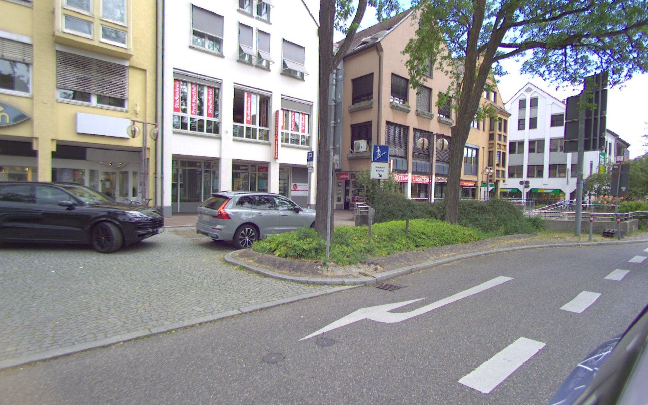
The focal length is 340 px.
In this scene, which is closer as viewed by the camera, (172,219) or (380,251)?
(380,251)

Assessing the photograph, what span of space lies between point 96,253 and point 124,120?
8.74 metres

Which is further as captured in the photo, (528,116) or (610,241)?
(528,116)

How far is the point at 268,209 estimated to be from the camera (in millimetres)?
10351

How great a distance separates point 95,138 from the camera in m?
14.4

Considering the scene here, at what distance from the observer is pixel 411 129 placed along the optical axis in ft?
81.6

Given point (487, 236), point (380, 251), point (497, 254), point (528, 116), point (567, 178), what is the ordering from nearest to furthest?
1. point (380, 251)
2. point (497, 254)
3. point (487, 236)
4. point (567, 178)
5. point (528, 116)

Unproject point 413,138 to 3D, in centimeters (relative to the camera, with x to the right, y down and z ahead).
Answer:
(706, -431, 2514)

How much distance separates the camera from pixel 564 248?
10.2 metres

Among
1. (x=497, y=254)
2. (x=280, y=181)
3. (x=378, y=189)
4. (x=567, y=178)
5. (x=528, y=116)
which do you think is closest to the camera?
(x=497, y=254)

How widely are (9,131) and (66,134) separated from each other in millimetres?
1724

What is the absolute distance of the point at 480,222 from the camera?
13613 millimetres

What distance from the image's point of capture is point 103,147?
16391 mm

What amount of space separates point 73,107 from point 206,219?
357 inches

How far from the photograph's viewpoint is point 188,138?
16.9m

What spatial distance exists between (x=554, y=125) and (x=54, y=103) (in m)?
52.8

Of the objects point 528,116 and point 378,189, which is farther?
point 528,116

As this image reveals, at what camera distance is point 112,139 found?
14775 millimetres

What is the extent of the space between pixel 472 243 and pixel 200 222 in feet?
26.3

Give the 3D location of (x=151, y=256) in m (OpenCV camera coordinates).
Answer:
(-4.22, 1.40, 8.42)

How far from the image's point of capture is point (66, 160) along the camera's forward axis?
1573cm

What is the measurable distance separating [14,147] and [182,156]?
6841 millimetres

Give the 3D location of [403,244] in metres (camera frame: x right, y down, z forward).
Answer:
(2.13, 1.13, 8.54)
